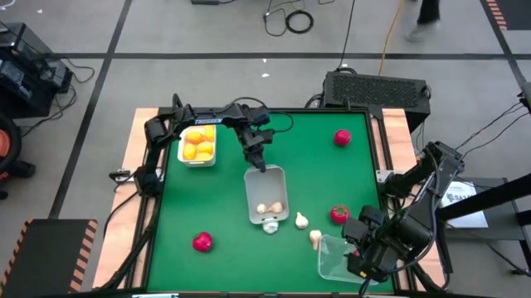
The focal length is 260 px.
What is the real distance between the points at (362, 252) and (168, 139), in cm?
60.0
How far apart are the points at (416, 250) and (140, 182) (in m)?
0.831
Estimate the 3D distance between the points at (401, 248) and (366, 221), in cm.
16.5
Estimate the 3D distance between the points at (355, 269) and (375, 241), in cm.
8.6
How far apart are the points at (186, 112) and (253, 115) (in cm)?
24.1
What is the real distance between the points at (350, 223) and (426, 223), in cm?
17.9
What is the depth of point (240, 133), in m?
0.905
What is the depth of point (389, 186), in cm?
89.6
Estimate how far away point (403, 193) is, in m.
0.869
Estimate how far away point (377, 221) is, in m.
0.711
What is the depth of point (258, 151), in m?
0.881
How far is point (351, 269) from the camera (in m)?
0.648
